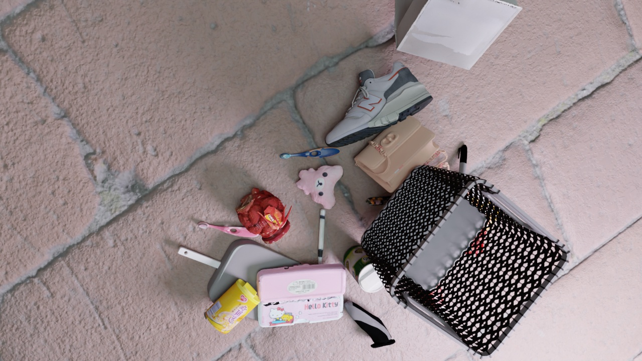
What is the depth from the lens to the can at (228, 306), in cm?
97.6
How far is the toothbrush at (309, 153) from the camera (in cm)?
100.0
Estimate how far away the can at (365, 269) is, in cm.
103.0
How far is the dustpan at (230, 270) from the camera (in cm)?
101.1
